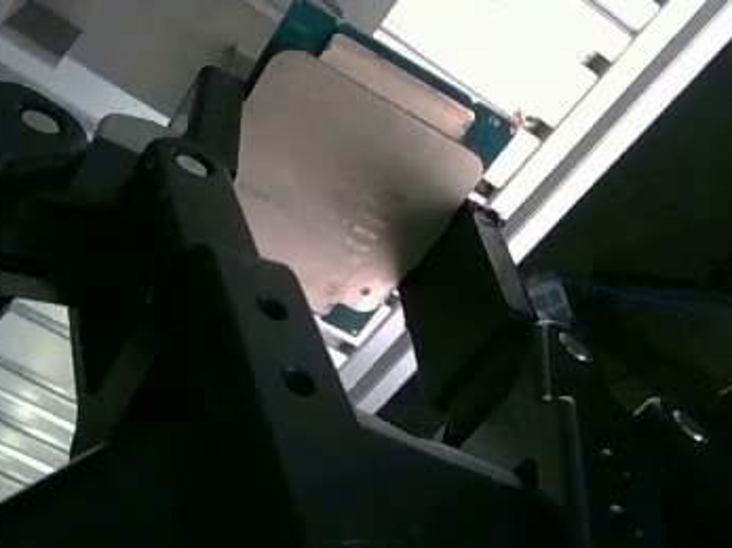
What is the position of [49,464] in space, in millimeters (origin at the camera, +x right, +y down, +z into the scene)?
(-192, 116, 498)

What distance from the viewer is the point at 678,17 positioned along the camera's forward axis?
14.87 inches

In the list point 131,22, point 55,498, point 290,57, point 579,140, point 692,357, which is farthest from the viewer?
point 692,357

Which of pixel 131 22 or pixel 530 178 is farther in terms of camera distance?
pixel 530 178

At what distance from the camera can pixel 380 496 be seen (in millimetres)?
70

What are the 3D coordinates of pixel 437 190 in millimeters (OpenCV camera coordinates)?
(12, -15, 147)

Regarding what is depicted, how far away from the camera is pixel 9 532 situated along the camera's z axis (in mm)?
61

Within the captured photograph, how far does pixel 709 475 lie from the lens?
4.32 inches

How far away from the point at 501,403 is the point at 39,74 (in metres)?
0.32

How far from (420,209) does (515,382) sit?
0.04 metres

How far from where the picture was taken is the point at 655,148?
4.230 ft

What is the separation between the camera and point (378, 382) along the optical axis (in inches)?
18.81

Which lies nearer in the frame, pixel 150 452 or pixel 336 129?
pixel 150 452

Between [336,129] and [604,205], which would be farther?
[604,205]

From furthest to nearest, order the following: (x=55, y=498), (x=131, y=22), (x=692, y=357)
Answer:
(x=692, y=357)
(x=131, y=22)
(x=55, y=498)

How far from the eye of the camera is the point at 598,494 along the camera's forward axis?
0.293 feet

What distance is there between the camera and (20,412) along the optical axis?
0.47m

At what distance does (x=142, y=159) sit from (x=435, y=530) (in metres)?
0.06

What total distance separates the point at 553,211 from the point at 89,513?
0.38 meters

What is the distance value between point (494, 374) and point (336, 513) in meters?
0.07

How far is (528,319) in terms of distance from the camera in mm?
128

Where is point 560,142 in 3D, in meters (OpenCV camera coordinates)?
(0.092, -0.064, 0.407)
